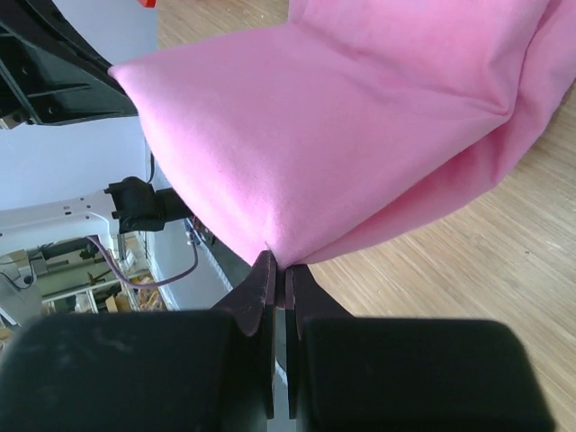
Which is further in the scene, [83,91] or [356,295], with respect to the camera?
[356,295]

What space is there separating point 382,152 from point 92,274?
4324 millimetres

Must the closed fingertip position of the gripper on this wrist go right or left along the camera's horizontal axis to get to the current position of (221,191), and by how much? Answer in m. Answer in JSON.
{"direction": "left", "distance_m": 0.030}

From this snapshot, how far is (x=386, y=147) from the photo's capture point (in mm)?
172

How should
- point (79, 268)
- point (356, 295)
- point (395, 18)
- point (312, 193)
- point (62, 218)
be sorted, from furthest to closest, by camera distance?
point (79, 268)
point (62, 218)
point (356, 295)
point (395, 18)
point (312, 193)

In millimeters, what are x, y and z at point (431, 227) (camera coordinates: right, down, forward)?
(110, 9, 272)

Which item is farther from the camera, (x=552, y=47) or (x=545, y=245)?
(x=545, y=245)

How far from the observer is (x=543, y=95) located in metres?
0.188

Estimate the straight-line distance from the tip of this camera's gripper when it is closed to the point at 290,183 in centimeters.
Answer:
3.2

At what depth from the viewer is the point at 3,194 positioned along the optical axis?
77.5 centimetres

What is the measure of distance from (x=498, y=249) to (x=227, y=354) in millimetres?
245

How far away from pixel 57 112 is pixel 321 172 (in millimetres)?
225

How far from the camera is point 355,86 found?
8.55 inches

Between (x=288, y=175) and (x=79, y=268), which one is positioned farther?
(x=79, y=268)

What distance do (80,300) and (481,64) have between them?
13.919 ft

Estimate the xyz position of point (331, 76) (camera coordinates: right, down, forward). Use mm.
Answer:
(27, -90, 227)

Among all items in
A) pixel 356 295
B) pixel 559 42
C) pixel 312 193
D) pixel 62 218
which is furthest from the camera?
pixel 62 218

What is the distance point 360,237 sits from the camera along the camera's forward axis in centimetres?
15.8

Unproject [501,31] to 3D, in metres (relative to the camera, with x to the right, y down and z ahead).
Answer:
(0.115, -0.100, 0.189)

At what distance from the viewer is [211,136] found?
18.4 centimetres

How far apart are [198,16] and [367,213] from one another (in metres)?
0.491

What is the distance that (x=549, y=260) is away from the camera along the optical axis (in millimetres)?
210

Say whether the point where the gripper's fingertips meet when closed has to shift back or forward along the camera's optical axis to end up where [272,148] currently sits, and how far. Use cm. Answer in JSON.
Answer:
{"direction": "forward", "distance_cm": 2.1}

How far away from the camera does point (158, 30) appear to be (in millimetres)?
653

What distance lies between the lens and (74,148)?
80.5 cm

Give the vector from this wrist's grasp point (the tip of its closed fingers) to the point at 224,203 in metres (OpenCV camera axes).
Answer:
(-0.029, -0.024, 0.023)

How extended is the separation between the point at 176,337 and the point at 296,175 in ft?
0.416
